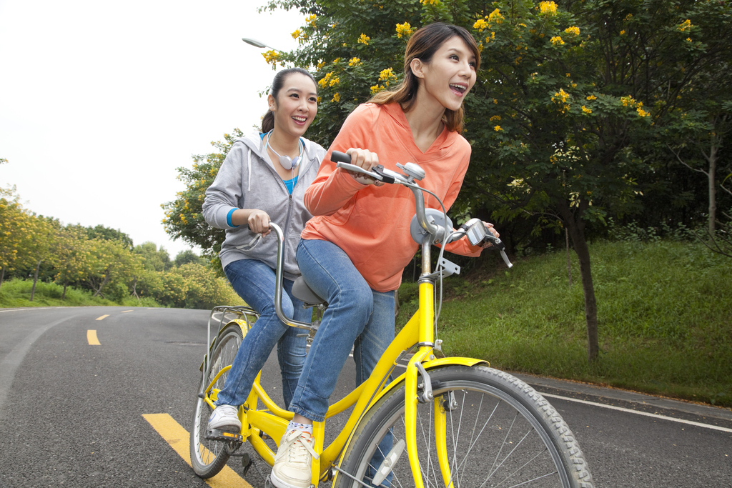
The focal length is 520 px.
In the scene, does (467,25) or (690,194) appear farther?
(690,194)

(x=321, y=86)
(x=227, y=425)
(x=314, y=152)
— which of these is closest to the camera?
(x=227, y=425)

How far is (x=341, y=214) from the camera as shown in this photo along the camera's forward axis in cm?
195

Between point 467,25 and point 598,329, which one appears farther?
point 598,329

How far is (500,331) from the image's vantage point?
11.8 meters

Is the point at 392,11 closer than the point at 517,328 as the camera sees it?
Yes

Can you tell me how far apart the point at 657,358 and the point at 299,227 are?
7.50 meters

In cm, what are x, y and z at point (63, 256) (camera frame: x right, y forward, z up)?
(-2694, 4591, -115)

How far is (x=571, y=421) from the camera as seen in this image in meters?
4.60

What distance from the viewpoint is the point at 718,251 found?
6.93 m

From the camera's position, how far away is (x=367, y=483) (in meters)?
1.71

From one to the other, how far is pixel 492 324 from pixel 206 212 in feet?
36.8

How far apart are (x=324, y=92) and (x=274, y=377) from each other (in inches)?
154

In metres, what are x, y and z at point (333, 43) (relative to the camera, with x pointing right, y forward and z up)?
(-0.48, 7.56, 2.94)

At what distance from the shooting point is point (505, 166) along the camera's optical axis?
6.44 m

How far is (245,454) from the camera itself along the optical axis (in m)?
2.40

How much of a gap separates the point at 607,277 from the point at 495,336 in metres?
3.82

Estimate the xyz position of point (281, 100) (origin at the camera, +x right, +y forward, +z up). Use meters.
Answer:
(-0.42, 2.56, 0.71)

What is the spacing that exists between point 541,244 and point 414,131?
17.2 meters

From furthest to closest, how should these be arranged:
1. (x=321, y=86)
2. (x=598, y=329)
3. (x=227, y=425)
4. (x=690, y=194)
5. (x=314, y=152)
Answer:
(x=690, y=194) > (x=598, y=329) > (x=321, y=86) > (x=314, y=152) > (x=227, y=425)

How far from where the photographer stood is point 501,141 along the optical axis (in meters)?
6.17

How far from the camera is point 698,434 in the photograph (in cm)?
449

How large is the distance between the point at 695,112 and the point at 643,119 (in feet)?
2.19
